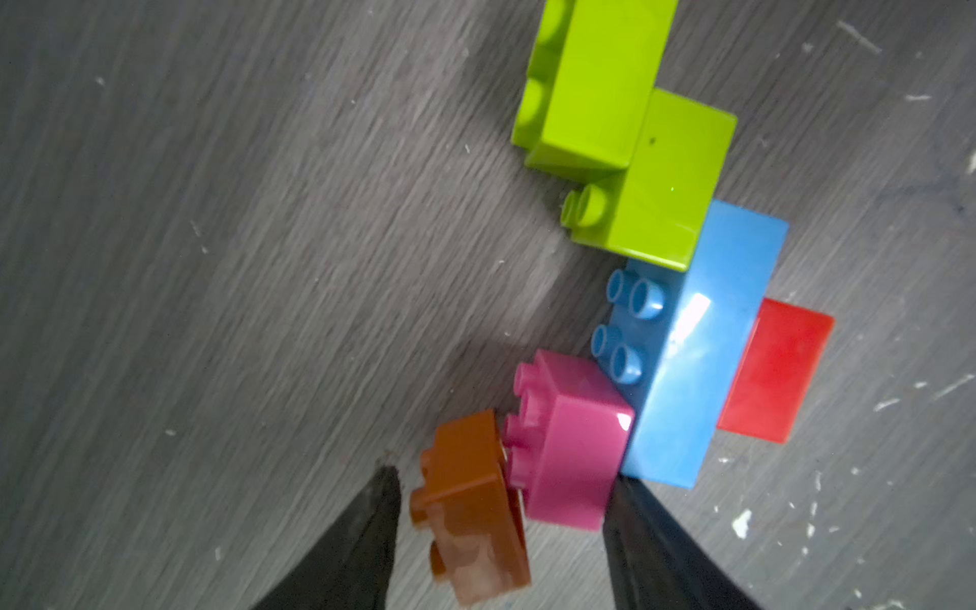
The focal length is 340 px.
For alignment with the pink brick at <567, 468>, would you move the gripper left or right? In the photo, the pink brick at <567, 468> is found to the right of the gripper.
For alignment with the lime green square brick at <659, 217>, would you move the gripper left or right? In the photo, the lime green square brick at <659, 217> is found to the right of the gripper.
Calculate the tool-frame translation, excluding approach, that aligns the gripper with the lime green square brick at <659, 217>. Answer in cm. To line the gripper up with the lime green square brick at <659, 217> in its own frame, it should move 3.4cm right and 7.0cm up.
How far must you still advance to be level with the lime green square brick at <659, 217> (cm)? The fingertips would come level with the lime green square brick at <659, 217> after a forward move of 0.7cm.
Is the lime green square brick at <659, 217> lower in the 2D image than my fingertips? No.
